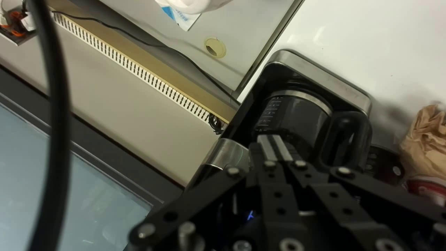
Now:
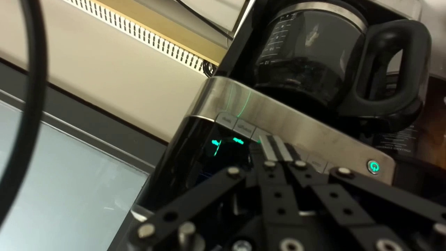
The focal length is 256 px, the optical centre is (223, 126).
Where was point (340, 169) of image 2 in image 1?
on the gripper
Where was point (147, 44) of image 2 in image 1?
[161, 91]
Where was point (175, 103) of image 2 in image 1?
[180, 145]
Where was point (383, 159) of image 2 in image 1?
hidden
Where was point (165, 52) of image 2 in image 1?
[175, 100]
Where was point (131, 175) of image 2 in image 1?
[132, 205]
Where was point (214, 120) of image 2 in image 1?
[222, 169]
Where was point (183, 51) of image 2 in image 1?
[192, 103]
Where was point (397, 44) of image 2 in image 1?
[351, 127]
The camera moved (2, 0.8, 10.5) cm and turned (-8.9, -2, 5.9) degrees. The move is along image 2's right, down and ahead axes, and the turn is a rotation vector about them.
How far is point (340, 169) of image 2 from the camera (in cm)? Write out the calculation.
Match in image 1: it moves with the camera, so can't triangulate
Depth ≈ 12.3 cm
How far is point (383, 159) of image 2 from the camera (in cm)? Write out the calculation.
Match in image 1: hidden, so can't triangulate
Depth ≈ 22.2 cm
